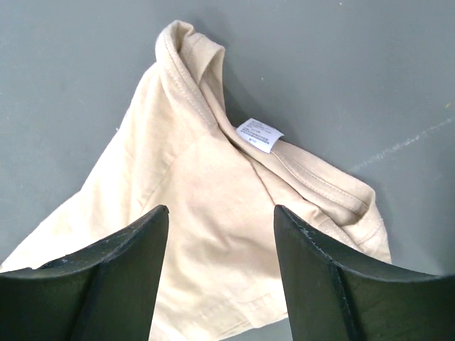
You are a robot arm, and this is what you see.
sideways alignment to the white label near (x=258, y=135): right: 27 millimeters
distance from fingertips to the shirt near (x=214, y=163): 78 millimeters
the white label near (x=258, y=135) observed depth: 207 millimeters
